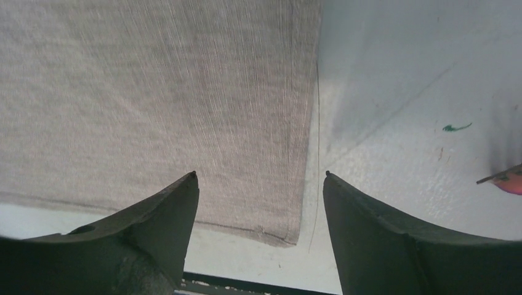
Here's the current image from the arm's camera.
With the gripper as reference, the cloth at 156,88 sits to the left.
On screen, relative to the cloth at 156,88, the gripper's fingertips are lower.
